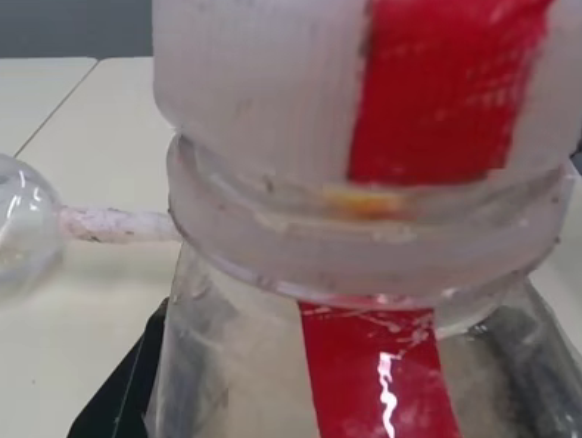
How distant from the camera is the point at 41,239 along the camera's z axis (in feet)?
0.931

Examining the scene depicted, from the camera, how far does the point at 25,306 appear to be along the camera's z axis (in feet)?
0.945

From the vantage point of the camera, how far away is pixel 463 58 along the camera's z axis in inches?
2.54

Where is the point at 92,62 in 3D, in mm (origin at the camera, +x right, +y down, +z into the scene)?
(-205, -161, 603)

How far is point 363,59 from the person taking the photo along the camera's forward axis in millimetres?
64

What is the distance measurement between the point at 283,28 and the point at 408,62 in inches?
0.56

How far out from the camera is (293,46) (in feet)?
0.212

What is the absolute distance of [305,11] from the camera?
0.064 m

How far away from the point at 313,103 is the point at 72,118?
1.519 feet

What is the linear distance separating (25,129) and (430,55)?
470 millimetres

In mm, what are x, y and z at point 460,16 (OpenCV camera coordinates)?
(18, -22, 64)

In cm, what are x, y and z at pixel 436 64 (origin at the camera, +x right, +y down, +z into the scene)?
(1.6, -1.7, 6.5)

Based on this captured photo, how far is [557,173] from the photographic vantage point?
67mm

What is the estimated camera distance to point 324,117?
6.7cm

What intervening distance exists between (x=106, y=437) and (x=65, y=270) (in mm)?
268

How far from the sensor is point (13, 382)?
0.812 ft

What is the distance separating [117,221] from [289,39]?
22.1 cm

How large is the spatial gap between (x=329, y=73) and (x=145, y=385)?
42 mm
